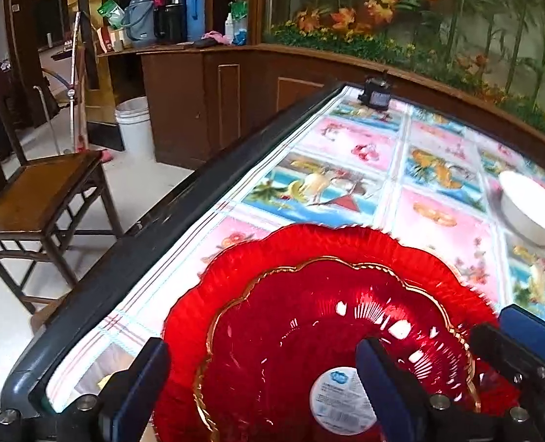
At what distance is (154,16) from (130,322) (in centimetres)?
166.3

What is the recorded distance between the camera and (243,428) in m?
0.123

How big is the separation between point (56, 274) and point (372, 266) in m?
1.306

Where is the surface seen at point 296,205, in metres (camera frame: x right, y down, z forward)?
(0.023, -0.016, 0.296)

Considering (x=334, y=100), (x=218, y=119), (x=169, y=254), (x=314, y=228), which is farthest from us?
(x=218, y=119)

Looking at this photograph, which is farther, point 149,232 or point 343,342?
point 149,232

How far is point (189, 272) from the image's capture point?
223mm

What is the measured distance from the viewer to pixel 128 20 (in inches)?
50.88

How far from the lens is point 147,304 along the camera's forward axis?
7.71 inches

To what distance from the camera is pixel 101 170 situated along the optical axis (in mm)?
968

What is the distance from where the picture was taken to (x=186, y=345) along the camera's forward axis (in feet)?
0.458

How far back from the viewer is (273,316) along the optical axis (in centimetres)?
17.5

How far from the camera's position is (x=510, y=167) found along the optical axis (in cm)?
46.6

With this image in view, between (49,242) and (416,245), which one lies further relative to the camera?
(49,242)

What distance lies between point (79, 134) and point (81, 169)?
1.258 metres

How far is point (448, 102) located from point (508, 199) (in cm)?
103.8

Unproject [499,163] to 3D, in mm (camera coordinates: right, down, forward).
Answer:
(449, -132, 468)

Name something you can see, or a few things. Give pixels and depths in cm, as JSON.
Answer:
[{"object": "larger red plate", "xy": [317, 248], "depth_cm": 20.1}, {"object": "smaller gold-rimmed plate", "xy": [302, 370], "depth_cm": 16.2}]
